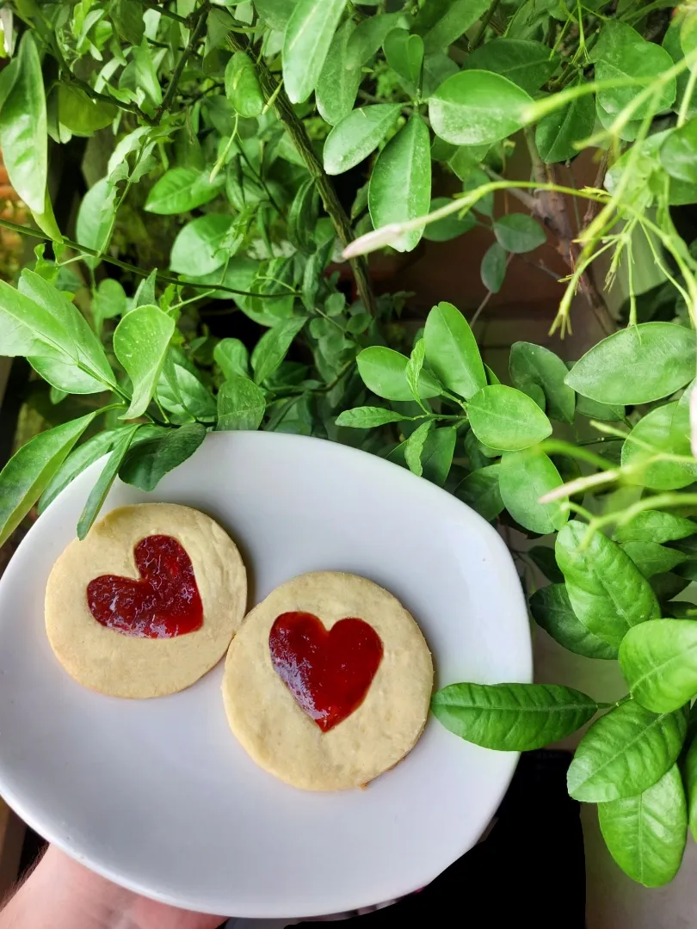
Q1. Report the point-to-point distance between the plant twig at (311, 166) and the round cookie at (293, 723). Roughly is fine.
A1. About 19cm.

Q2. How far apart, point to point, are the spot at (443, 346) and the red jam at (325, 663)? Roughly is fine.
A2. About 12cm.

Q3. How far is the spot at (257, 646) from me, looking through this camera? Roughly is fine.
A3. About 32cm.

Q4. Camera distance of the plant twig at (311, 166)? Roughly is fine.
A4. About 33cm.

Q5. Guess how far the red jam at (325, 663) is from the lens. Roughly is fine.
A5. About 32cm.

